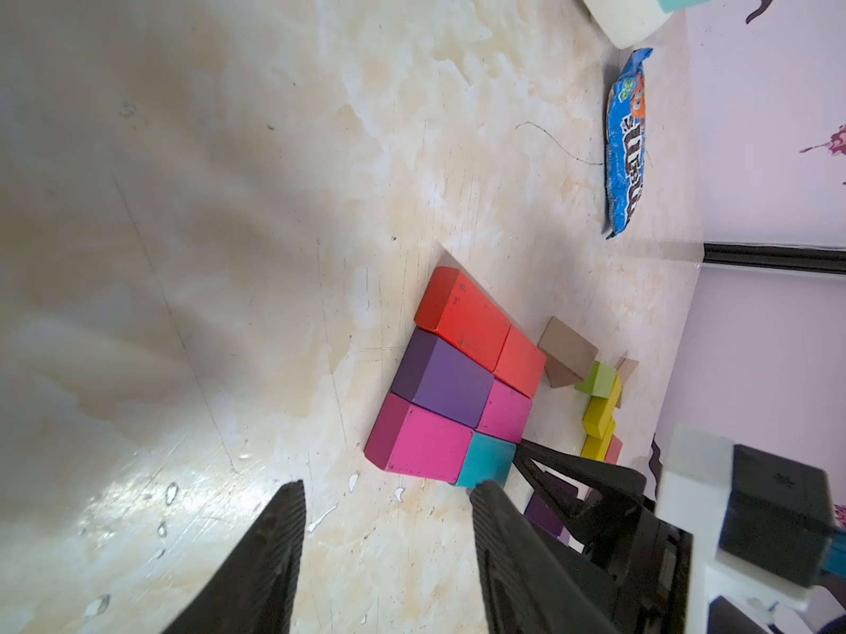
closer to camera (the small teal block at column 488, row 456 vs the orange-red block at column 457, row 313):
orange-red block
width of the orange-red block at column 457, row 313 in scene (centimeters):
3.0
